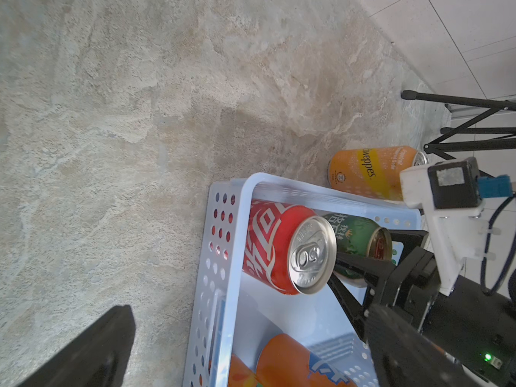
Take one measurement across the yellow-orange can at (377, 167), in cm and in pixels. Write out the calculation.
True size ≈ 6.0 cm
Endpoints: (377, 148), (377, 198)
Apparent size = 198 - 148 = 50 px
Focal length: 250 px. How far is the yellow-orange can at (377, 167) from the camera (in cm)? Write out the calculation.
Depth = focal length · true size / apparent size = 250 · 6.0 / 50 = 30.0 cm
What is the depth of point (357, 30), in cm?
41.7
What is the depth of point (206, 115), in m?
0.257
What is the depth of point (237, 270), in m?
0.185
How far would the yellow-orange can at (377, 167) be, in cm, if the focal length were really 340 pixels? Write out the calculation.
Depth = focal length · true size / apparent size = 340 · 6.0 / 50 = 40.8 cm
